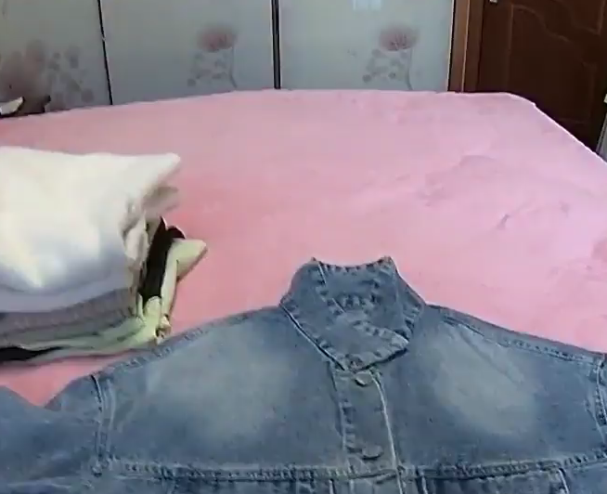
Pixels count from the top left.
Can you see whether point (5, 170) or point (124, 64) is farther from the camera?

Point (124, 64)

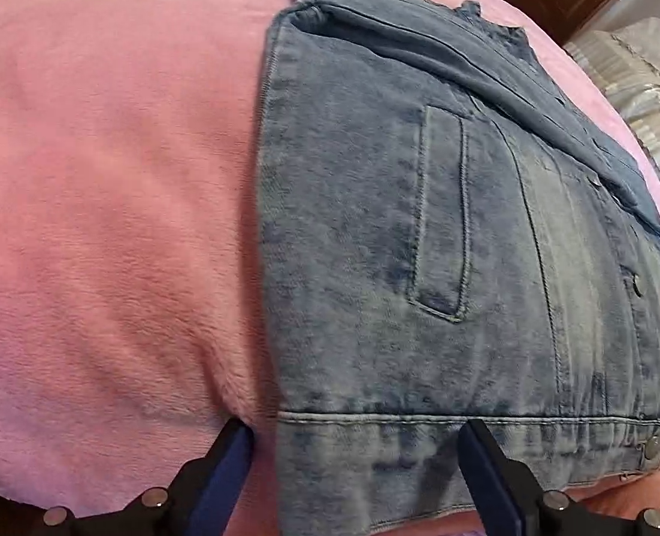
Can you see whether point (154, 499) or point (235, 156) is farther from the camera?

Point (235, 156)

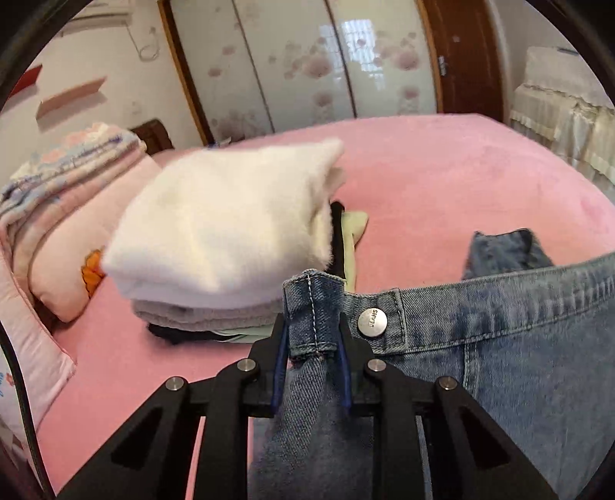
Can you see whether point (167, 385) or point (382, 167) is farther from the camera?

Point (382, 167)

